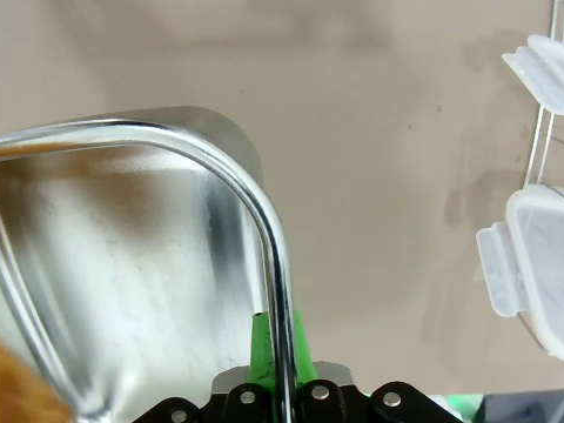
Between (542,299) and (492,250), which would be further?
(492,250)

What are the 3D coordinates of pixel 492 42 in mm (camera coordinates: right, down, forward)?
(159, -130, 281)

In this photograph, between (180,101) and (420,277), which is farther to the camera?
(420,277)

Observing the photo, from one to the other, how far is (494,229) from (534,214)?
0.152 ft

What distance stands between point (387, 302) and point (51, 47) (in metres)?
0.363

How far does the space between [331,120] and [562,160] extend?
204mm

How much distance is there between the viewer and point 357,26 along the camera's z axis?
0.285m

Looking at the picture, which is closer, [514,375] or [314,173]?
[314,173]

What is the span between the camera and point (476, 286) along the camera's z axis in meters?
0.362

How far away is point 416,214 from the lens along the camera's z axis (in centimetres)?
33.8

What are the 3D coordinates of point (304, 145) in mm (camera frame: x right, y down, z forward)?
(17, -50, 321)

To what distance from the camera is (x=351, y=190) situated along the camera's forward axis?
0.333 m

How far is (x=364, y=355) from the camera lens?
0.397 meters

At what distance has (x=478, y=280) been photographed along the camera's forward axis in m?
0.359

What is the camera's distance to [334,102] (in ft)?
1.011

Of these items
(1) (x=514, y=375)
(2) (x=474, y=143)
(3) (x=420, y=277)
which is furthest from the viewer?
(1) (x=514, y=375)

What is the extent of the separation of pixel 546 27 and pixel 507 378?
361 millimetres

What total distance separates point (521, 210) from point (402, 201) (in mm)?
97

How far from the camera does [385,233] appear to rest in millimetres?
346

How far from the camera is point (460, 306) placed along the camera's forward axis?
37.1cm

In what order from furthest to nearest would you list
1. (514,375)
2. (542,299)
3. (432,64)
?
1. (514,375)
2. (432,64)
3. (542,299)

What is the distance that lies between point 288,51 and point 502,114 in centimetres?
17.2

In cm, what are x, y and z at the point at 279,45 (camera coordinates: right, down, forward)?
(-0.2, -12.0, 29.3)
